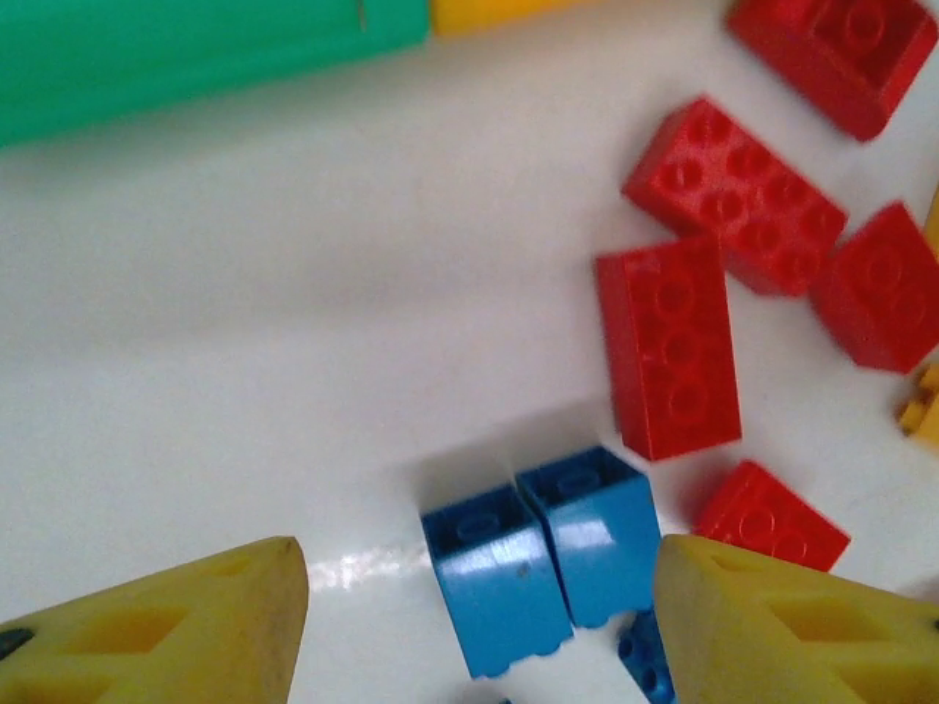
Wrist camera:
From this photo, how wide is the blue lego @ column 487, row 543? Approximately 3.1cm.
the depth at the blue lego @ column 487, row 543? 15.6cm from the camera.
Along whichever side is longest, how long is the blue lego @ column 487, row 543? 4.7cm or so.
